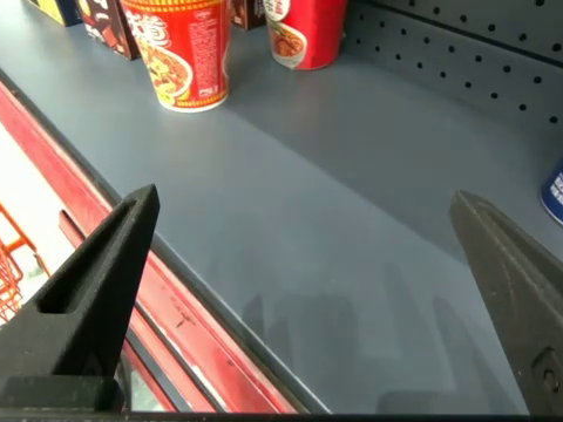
Camera-to-spot at (424,75) range?
Options: 38 cm | 21 cm
38 cm
Camera-to-spot at (391,243) range?
Options: 25 cm | 38 cm
25 cm
Camera-to-spot at (138,116) range?
Options: 61 cm | 34 cm
34 cm
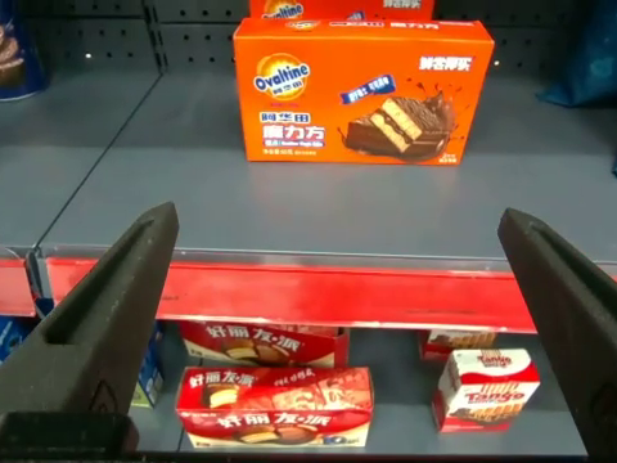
Camera-to-spot at (241,335) range?
Options: 57 cm | 13 cm | 120 cm | 27 cm
57 cm
Camera-to-spot at (315,175) range?
Options: 34 cm | 64 cm
34 cm
Camera-to-spot at (211,410) range?
Options: 52 cm | 449 cm | 218 cm | 106 cm
52 cm
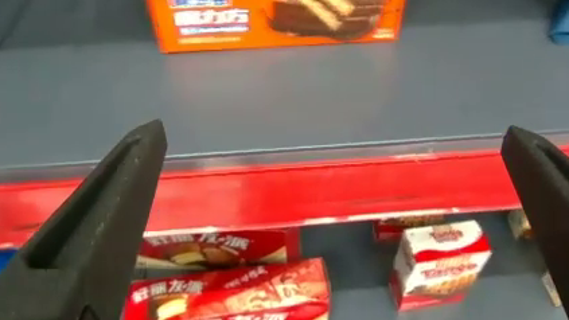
Camera-to-spot at (471,304) range?
Options: 34 cm | 62 cm
62 cm
Camera-to-spot at (242,128) range?
Options: 5 cm | 16 cm | 9 cm | 28 cm
28 cm
Camera-to-spot at (316,15) range?
Options: 45 cm | 32 cm | 91 cm | 64 cm
32 cm
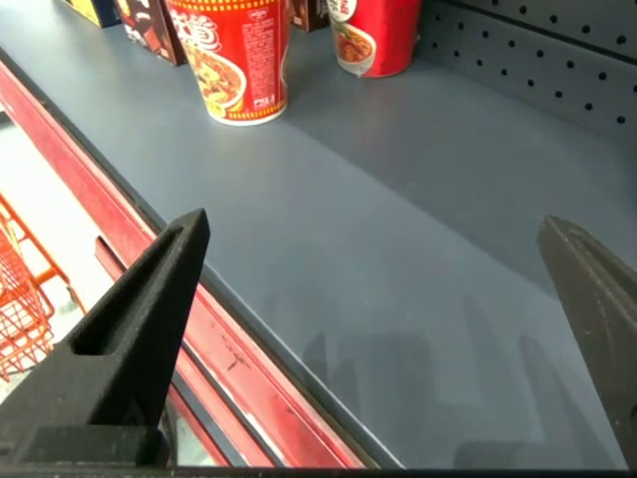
Camera-to-spot at (285,221) range?
Options: 13 cm | 28 cm
28 cm
Camera-to-spot at (189,248) range?
Options: 11 cm | 16 cm | 7 cm | 5 cm
11 cm
Camera-to-spot at (463,263) range?
Options: 54 cm | 79 cm | 25 cm | 36 cm
25 cm
